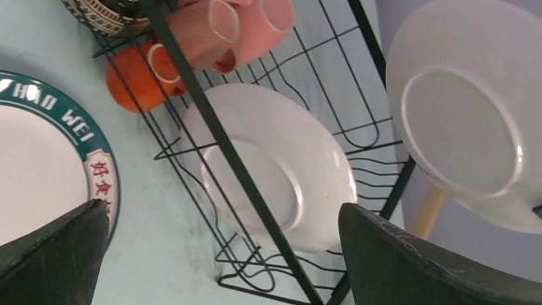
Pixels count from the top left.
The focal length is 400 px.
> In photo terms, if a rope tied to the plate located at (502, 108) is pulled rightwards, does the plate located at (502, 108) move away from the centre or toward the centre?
Away from the centre.
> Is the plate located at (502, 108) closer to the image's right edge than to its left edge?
Yes.
